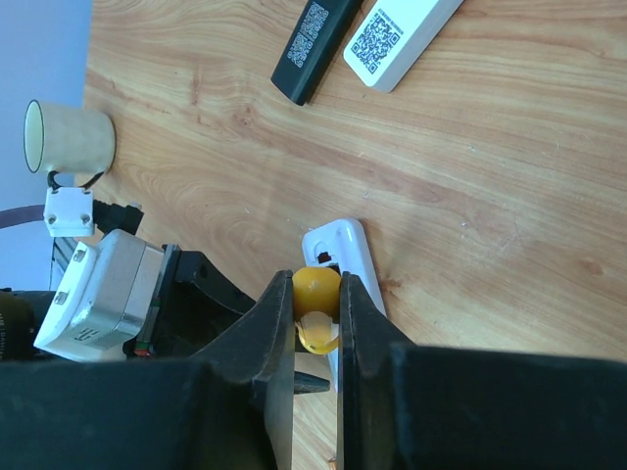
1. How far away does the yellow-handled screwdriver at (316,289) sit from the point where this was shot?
127 millimetres, roughly.
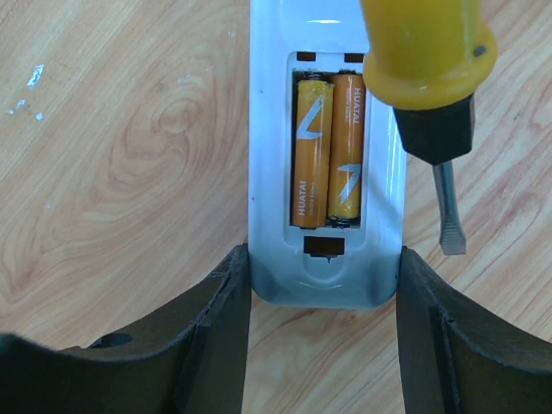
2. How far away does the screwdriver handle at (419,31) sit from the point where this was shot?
53 millimetres, roughly.
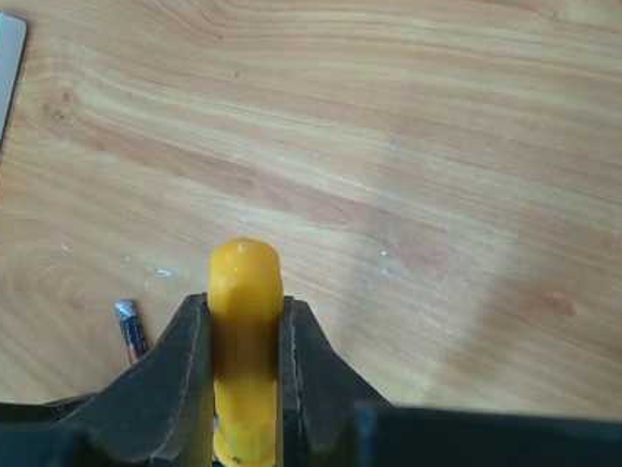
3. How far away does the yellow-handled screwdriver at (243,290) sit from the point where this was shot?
124 millimetres, roughly.
